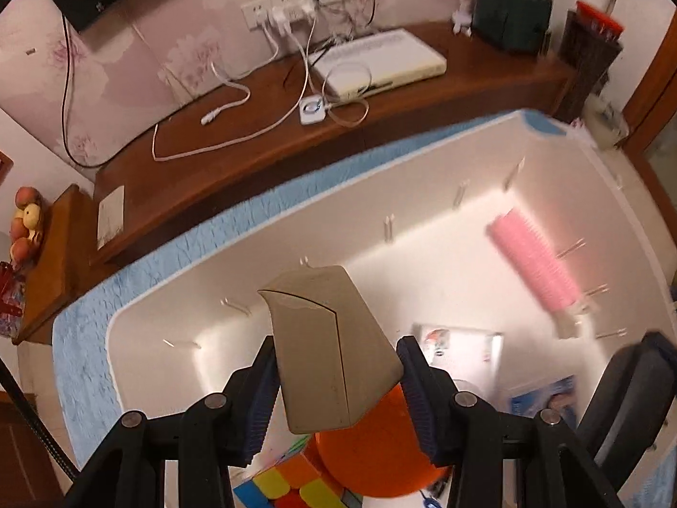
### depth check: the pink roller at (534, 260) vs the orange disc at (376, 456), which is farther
The pink roller

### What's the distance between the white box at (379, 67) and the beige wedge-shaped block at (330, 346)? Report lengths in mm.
748 mm

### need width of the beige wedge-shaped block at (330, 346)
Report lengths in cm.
3.9 cm

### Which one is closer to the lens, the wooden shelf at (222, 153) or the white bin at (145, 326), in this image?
The white bin

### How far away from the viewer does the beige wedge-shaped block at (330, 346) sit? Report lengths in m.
0.099 m

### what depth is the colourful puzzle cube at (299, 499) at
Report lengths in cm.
12.3 cm

